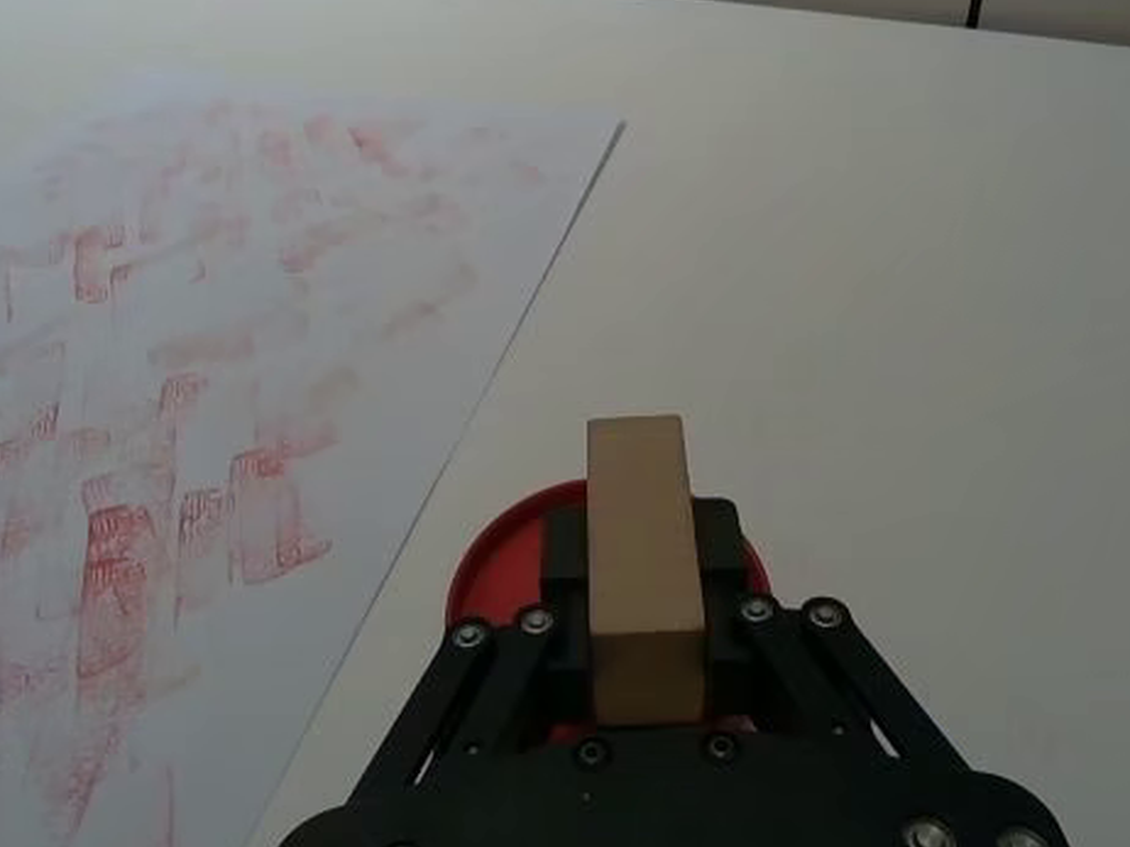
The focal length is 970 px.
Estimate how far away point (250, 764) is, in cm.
17.8
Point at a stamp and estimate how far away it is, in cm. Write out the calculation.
Position in the image: (644, 561)
Endpoints: (588, 573), (701, 568)
Size in the image = √((701 − 588)² + (573 − 568)²) = 113 px
Real size ≈ 1.7 cm
Depth = focal length × real size / size in the image = 970 × 1.7 / 113 = 14.6 cm
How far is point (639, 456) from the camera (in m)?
0.17
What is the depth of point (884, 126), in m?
0.35
